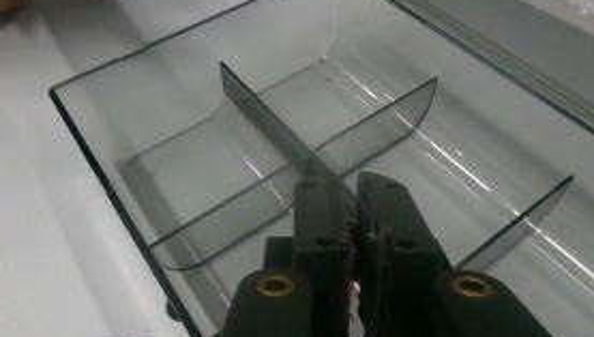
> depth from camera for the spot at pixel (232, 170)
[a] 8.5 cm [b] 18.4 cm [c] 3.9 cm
b
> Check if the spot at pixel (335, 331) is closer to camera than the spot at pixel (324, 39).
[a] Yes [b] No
a
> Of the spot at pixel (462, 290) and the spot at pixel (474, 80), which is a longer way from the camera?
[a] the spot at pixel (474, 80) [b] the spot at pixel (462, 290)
a
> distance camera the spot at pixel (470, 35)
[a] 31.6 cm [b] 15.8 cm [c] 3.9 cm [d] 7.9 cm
b
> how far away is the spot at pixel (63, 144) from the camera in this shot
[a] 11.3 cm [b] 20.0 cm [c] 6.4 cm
b
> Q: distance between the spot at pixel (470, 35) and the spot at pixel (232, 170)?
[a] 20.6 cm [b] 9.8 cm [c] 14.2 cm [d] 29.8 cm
b
